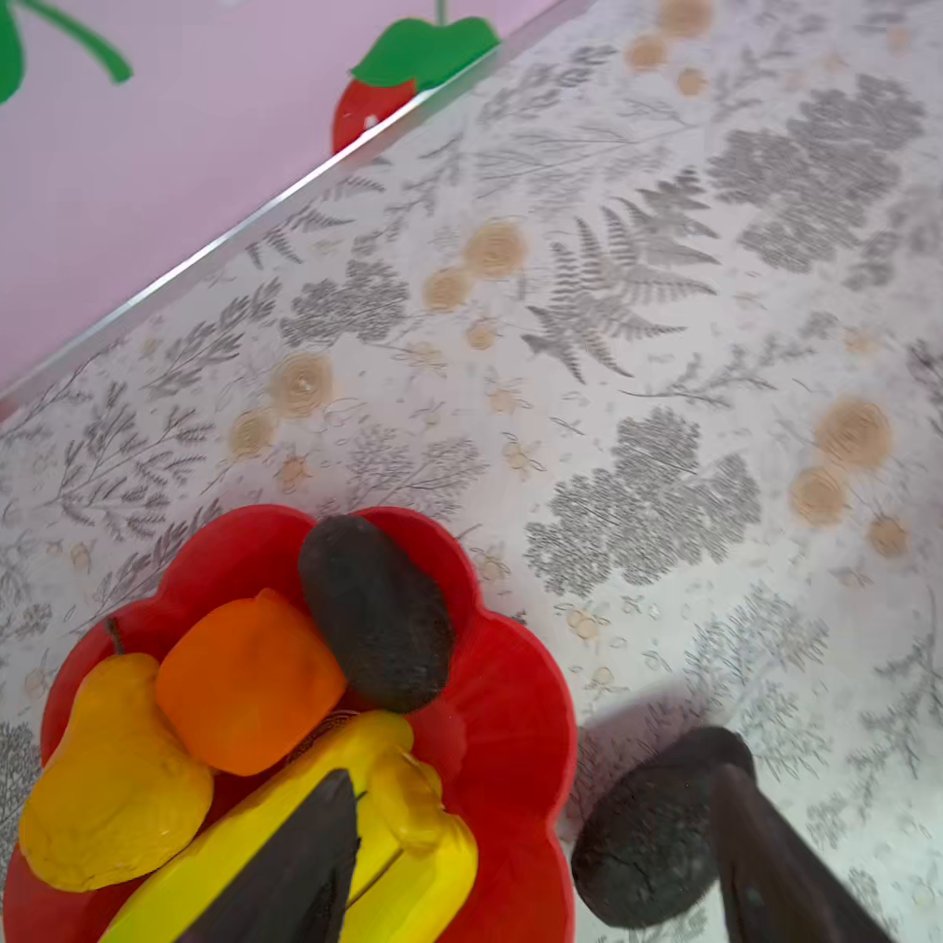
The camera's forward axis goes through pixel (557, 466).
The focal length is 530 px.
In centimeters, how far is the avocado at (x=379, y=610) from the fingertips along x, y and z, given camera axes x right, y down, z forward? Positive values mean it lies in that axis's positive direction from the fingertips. (-6.9, -0.2, 13.6)
